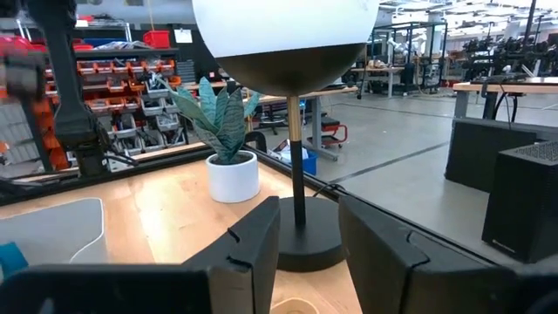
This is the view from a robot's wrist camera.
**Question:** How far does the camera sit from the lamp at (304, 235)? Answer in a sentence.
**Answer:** Its depth is about 14.3 inches.

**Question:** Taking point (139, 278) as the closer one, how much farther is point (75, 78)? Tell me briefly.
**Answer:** Around 21.9 inches, I think.

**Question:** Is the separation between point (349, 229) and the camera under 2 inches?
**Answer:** No.

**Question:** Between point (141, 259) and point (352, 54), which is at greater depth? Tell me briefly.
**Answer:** Looks like point (141, 259).

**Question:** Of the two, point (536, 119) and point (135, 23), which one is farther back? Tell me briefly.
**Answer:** Point (135, 23), I'd say.

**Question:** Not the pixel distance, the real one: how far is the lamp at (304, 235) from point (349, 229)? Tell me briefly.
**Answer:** Straight line: 11.1 inches.

